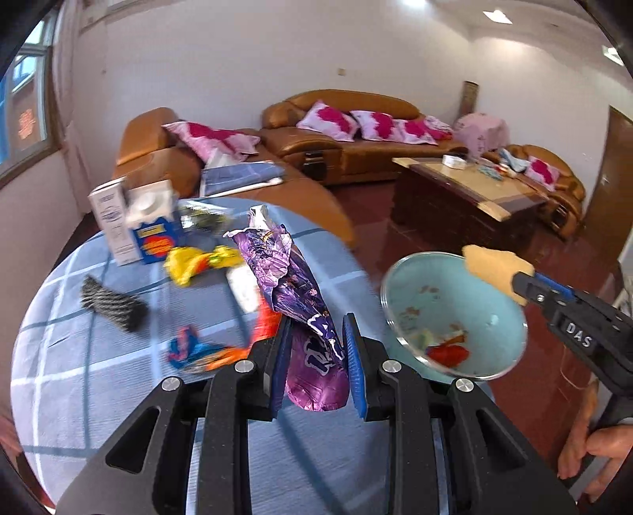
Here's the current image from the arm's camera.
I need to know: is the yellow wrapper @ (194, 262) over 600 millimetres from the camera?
Nope.
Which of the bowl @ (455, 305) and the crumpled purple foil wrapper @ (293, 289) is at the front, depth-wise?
The crumpled purple foil wrapper.
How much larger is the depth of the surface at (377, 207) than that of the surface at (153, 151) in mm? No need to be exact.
Roughly 882 millimetres.
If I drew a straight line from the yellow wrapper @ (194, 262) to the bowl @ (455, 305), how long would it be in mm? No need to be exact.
Roughly 426 millimetres.
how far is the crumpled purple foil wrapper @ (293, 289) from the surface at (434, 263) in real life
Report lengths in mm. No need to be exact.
Roughly 316 millimetres.
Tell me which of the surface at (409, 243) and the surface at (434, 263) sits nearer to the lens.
The surface at (434, 263).
